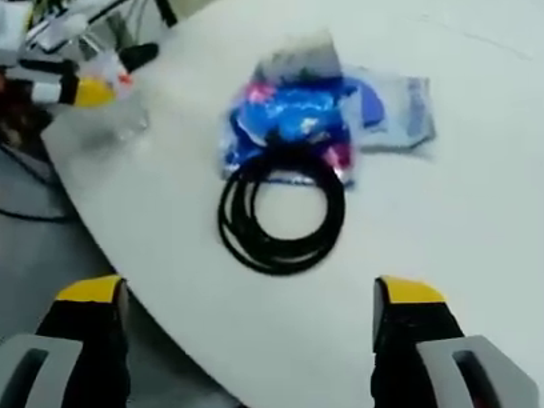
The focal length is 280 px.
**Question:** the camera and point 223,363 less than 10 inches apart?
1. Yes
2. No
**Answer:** 1. Yes

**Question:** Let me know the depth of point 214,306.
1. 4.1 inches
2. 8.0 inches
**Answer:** 2. 8.0 inches

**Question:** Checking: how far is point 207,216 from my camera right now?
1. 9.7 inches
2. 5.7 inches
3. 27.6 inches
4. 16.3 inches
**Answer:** 1. 9.7 inches

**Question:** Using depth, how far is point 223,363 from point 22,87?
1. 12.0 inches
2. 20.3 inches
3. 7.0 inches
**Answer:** 1. 12.0 inches

